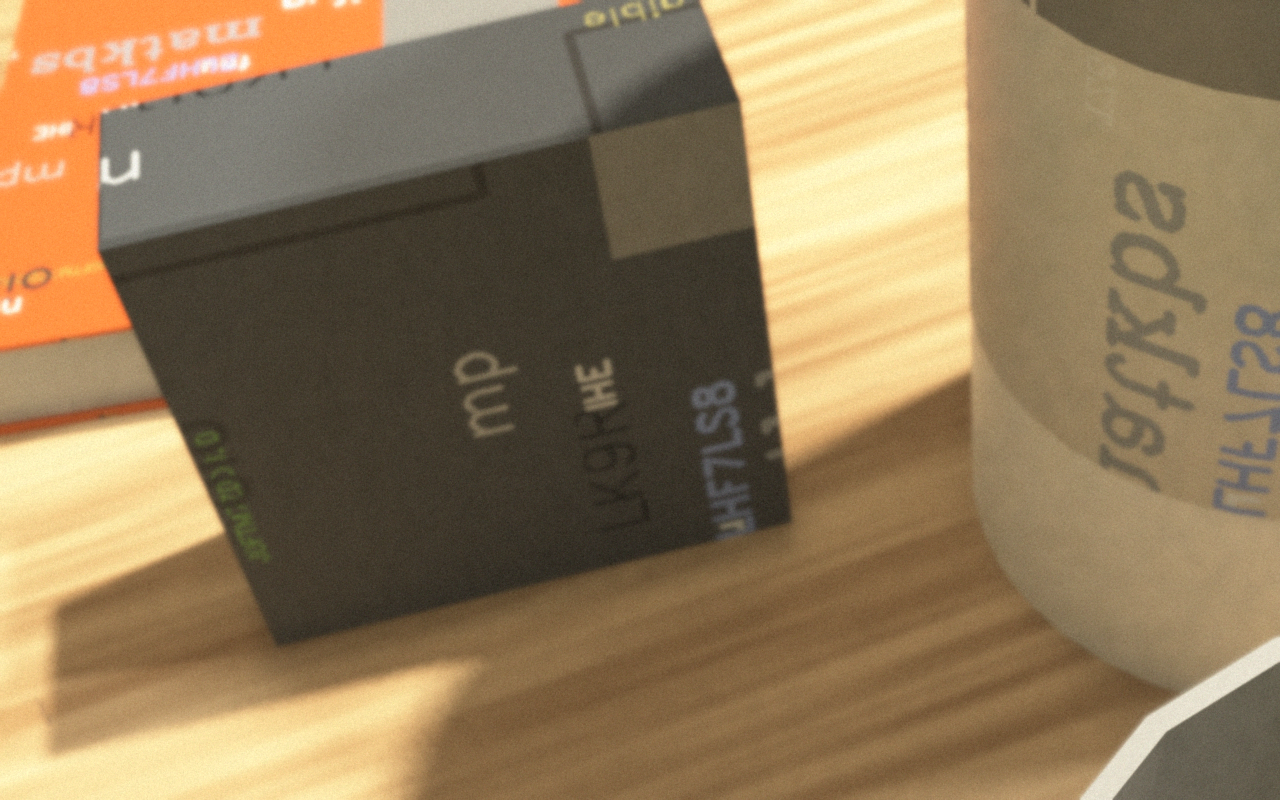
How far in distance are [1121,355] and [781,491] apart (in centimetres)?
7.5

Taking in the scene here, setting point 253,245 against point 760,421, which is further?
point 760,421

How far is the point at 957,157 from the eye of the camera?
1.152 feet

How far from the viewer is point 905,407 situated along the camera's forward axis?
1.014ft

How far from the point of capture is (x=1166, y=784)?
16.6 centimetres

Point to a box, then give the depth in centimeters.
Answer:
(456, 308), 25.1 centimeters

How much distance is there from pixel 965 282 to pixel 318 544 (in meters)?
0.123

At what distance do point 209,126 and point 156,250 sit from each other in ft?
0.070

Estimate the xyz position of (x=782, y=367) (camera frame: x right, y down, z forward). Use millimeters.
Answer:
(24, -5, 319)

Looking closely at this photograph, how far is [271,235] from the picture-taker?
0.237 meters

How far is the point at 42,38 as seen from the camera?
385mm

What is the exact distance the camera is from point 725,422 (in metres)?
0.276

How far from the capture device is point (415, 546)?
0.923 ft

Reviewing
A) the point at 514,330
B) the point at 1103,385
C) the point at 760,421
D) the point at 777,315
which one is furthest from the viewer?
the point at 777,315

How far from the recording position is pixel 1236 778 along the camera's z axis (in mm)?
173

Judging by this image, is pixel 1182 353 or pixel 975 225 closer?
pixel 1182 353

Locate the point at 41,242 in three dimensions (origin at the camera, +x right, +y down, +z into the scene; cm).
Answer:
(-10.7, -2.8, 33.8)

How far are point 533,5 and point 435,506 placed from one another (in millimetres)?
132
